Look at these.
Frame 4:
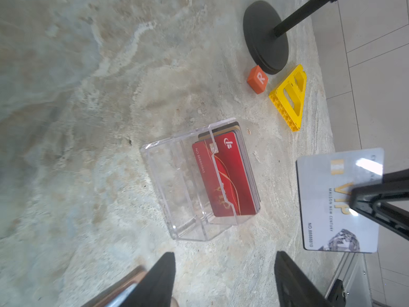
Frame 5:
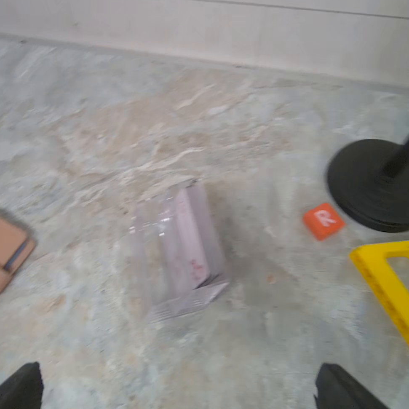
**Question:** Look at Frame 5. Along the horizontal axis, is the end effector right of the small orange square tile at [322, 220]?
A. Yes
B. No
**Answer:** B

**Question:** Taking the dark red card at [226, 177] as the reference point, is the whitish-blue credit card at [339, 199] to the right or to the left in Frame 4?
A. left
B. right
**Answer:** B

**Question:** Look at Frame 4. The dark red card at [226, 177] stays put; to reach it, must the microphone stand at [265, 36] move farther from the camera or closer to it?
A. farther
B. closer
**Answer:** B

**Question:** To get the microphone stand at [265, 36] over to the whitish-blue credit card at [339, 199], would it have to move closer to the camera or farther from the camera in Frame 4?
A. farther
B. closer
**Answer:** B

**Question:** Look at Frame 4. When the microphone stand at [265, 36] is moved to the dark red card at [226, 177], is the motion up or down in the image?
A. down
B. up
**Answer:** A

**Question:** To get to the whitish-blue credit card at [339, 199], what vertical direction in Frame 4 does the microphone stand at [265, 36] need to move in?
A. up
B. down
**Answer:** B

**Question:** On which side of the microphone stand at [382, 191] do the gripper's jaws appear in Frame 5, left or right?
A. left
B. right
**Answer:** A

